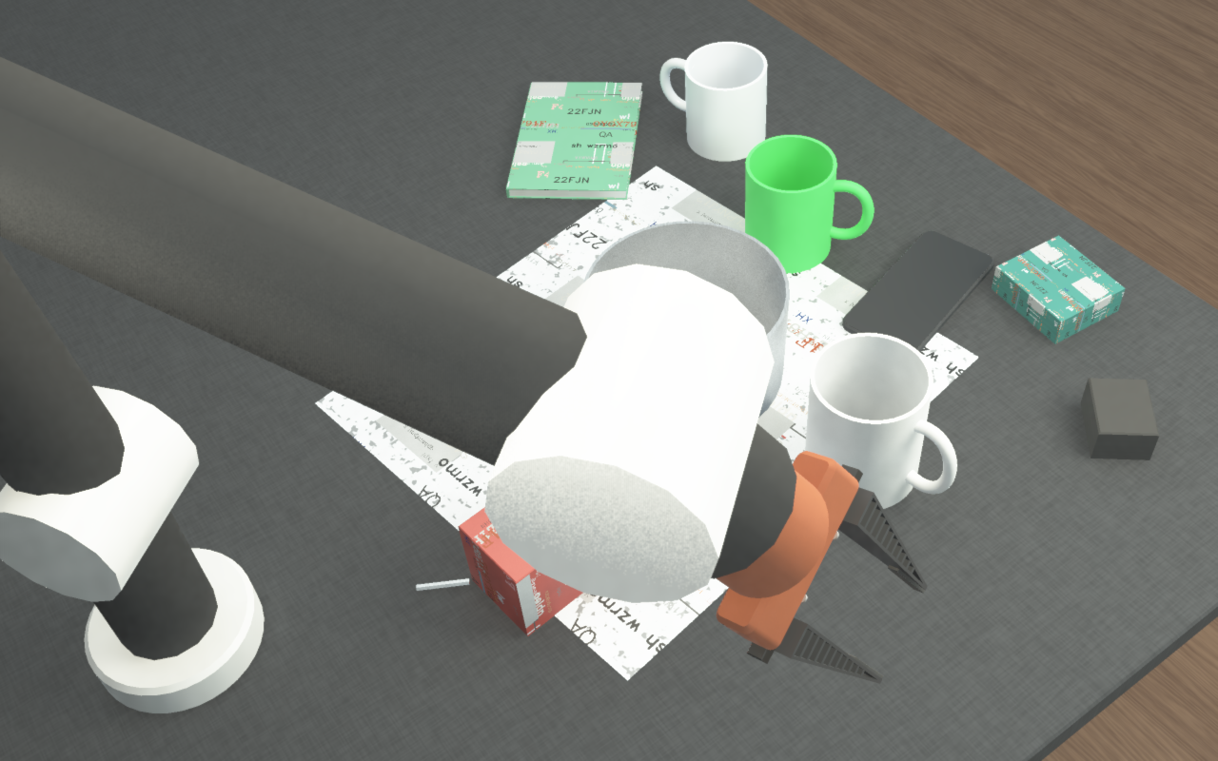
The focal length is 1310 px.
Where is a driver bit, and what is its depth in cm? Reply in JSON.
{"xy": [442, 584], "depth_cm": 100.5}
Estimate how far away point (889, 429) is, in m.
0.95
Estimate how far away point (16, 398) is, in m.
0.74
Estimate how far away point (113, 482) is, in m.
0.82
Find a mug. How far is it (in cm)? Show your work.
Pixel: (797, 212)
Edges: (752, 150), (830, 238)
Apparent size = sqrt((830 - 752)**2 + (238 - 150)**2) = 118 px
Actual size ~ 10.7 cm
Depth = focal length * actual size / apparent size = 1310 * 10.7 / 118 = 118.8 cm
